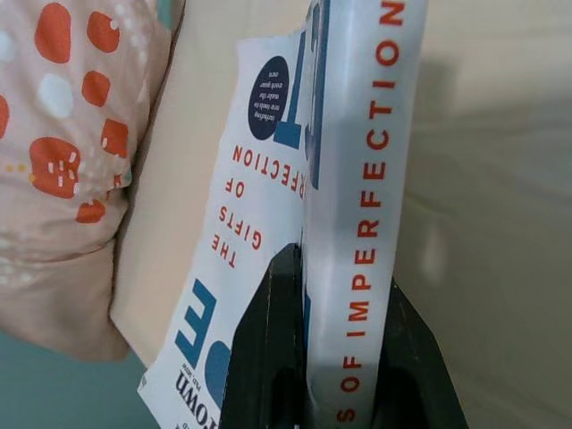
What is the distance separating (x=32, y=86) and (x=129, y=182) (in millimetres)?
118

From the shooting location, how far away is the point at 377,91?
0.060m

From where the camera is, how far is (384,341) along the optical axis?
0.068 metres

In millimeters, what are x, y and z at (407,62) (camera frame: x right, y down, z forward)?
(20, -25, 60)

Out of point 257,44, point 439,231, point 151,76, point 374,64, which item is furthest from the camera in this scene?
point 151,76

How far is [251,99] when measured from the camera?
0.521 feet

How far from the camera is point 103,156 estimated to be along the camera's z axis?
29.7 centimetres

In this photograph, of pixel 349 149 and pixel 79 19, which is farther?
pixel 79 19

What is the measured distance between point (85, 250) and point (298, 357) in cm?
31.3

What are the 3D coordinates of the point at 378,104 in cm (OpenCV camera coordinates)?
(1.5, -1.8, 6.1)

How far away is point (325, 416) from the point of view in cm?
6.7

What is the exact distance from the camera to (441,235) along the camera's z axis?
124 millimetres

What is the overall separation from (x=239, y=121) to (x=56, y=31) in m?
0.179

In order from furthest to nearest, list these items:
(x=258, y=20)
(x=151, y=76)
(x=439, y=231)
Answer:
(x=151, y=76) > (x=258, y=20) > (x=439, y=231)

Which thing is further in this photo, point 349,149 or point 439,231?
point 439,231

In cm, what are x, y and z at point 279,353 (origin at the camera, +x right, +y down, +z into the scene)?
(-0.1, 2.5, 6.4)

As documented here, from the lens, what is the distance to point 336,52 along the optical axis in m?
0.060

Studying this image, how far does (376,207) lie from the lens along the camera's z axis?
62 millimetres

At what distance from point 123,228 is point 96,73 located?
0.524 feet

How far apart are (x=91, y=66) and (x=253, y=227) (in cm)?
21.6

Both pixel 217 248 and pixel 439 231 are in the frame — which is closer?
pixel 439 231

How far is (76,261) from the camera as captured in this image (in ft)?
1.035
